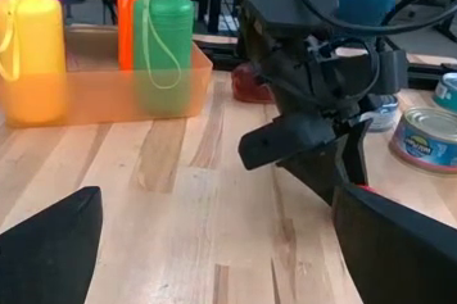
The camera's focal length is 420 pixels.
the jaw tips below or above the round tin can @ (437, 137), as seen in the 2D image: Below
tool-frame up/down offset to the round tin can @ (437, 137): Down by 9.9 centimeters
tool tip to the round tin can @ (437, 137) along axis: 31.3 centimeters
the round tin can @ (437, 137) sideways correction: Right by 25.1 centimeters
